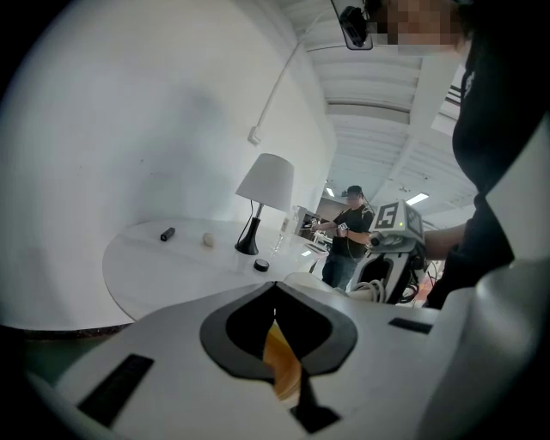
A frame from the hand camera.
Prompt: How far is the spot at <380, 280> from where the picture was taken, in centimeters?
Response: 18.3

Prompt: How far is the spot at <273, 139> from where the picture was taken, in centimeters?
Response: 90.2

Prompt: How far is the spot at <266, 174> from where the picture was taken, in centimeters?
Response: 40.4

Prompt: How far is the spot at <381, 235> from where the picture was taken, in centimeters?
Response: 20.1

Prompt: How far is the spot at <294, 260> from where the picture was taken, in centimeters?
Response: 57.0

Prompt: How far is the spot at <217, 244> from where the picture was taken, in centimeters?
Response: 46.2

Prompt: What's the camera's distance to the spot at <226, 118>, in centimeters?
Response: 56.3

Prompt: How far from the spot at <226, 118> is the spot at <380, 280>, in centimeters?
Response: 88.1

